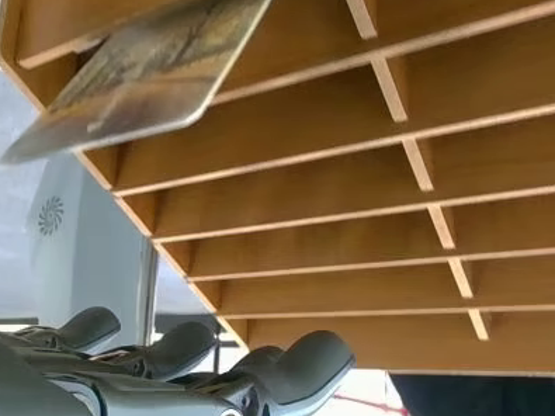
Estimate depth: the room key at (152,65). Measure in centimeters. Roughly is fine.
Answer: Approximately 13 centimeters.
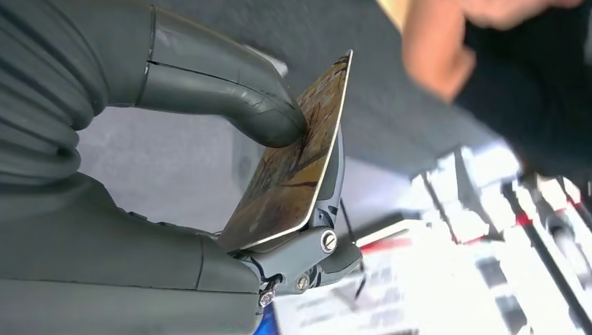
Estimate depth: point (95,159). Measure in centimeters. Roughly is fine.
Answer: Approximately 206 centimeters.
